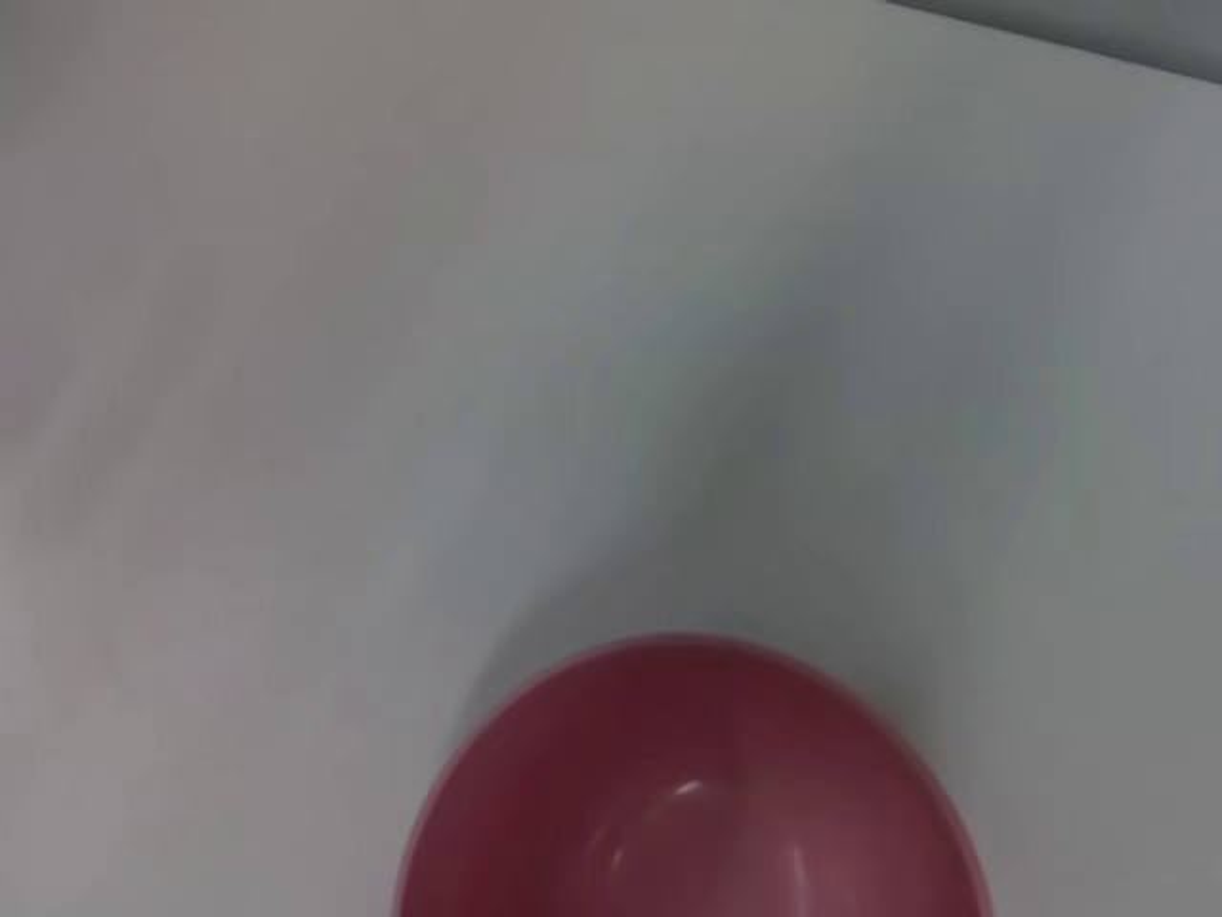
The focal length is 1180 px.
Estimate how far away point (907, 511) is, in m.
0.364
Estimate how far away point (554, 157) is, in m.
0.421
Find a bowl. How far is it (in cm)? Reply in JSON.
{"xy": [686, 803], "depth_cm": 33.4}
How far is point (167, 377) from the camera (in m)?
0.427
